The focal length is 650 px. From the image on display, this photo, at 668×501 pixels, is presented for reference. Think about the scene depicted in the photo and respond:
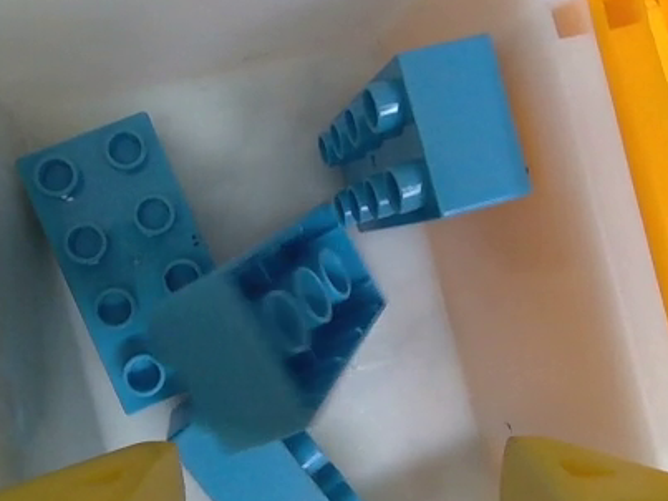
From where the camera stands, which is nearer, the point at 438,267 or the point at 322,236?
the point at 322,236

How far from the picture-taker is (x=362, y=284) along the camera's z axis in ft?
0.441

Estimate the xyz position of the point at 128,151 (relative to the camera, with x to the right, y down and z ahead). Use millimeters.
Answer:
(-48, -23, 150)

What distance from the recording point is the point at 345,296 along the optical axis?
0.127 metres

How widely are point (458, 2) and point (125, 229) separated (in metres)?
0.088

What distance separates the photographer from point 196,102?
0.564 ft

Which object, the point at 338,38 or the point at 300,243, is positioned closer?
the point at 300,243

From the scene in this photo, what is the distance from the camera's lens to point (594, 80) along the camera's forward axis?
11.0cm

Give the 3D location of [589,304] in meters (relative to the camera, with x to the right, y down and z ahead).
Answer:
(0.046, 0.010, 0.117)

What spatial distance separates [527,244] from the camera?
0.133 meters

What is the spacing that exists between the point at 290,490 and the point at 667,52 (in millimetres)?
139

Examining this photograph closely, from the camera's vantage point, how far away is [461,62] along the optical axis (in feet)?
0.384

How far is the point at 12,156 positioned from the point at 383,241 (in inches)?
3.78

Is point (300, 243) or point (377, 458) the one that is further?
point (377, 458)

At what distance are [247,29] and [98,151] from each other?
44mm

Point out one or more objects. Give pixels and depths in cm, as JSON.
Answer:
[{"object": "bricks", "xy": [111, 256], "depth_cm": 14.6}]

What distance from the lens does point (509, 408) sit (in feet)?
0.536

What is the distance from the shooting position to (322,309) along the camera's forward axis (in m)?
0.120
